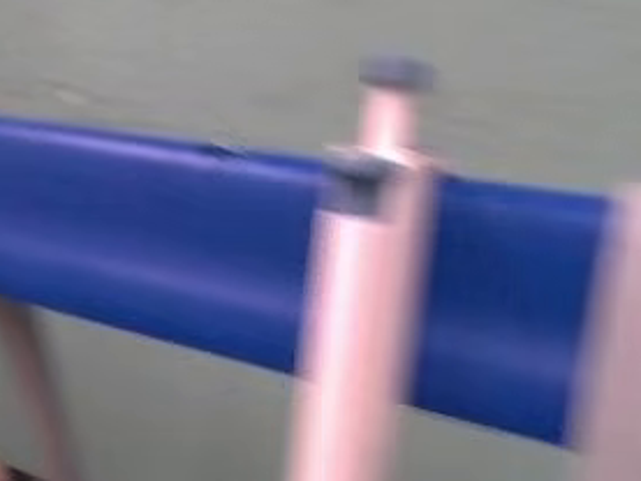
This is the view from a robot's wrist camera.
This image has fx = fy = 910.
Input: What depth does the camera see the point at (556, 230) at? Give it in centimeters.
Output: 25.4 cm
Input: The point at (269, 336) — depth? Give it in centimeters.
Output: 29.4 cm
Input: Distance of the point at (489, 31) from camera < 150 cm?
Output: Yep
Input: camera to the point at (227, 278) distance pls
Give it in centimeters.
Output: 29.9 cm
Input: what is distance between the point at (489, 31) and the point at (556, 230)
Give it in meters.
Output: 0.404 m
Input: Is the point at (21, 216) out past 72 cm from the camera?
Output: Nope
